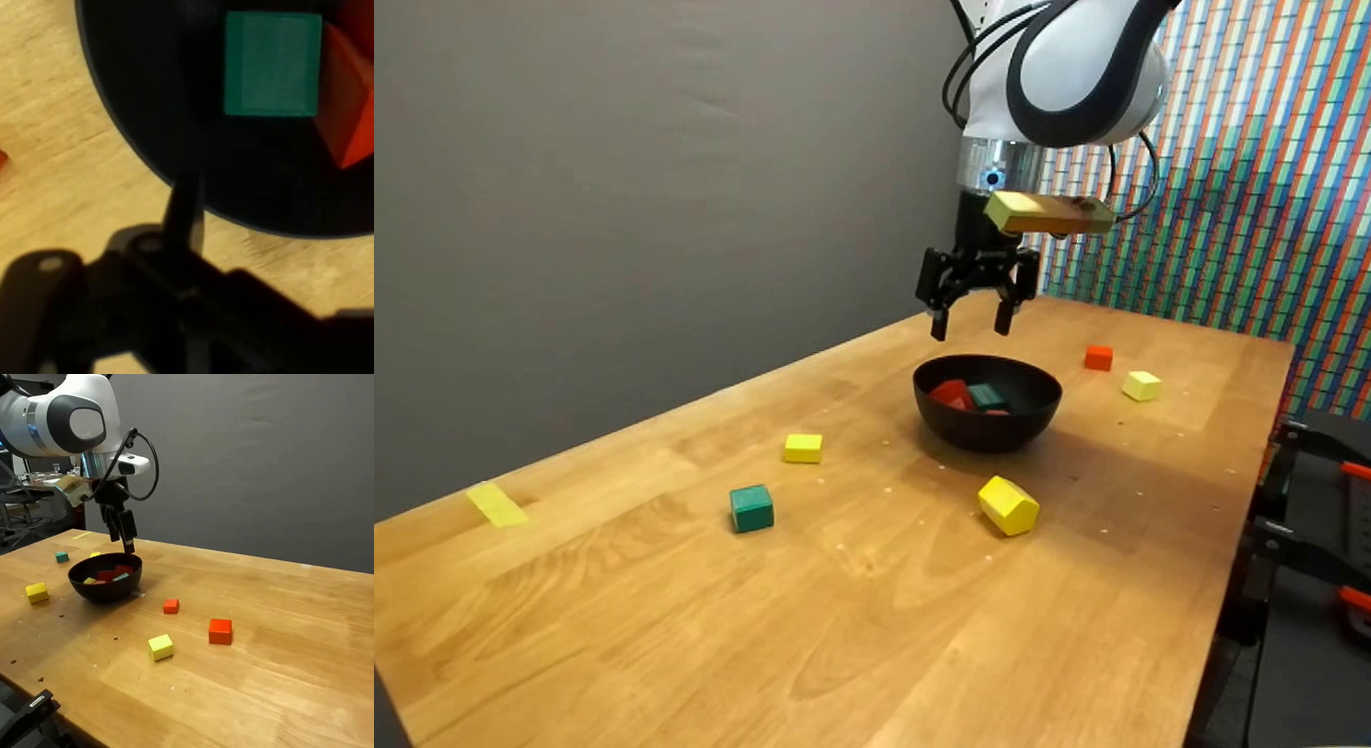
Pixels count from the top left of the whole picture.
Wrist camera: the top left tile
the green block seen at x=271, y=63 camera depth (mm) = 211
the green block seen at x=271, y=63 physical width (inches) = 1.5
